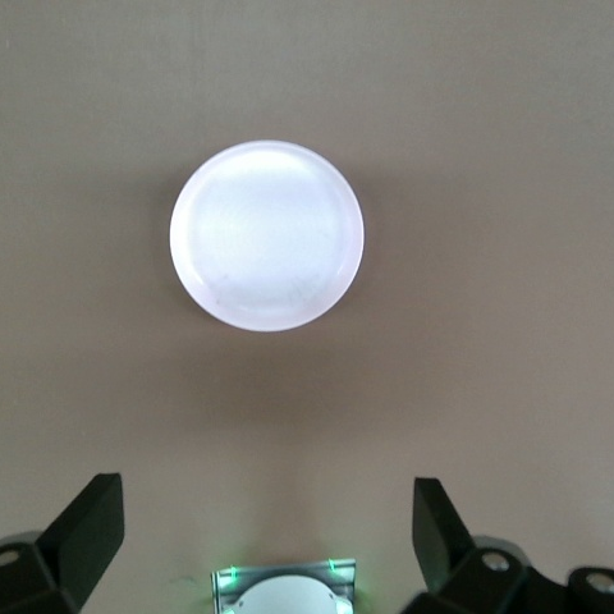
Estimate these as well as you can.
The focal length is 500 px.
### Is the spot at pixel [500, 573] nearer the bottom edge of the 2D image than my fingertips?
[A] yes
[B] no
[A]

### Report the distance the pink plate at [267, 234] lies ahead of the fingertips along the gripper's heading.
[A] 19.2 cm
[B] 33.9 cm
[B]

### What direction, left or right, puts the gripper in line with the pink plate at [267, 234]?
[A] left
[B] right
[A]

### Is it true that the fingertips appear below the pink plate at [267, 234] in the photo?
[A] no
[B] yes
[B]

